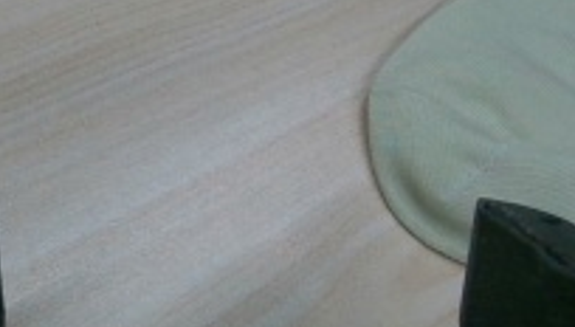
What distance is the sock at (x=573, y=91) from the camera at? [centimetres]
18.8

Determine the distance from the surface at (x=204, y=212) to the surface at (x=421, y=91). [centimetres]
7.2

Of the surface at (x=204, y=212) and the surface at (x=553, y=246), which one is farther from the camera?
surface at (x=204, y=212)

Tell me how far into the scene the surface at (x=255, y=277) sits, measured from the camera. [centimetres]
12.7

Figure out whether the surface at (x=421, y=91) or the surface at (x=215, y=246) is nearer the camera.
surface at (x=215, y=246)

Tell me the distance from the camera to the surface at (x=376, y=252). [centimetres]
13.9

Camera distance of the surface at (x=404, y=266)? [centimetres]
14.0

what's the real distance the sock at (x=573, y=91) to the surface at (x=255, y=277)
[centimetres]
11.4

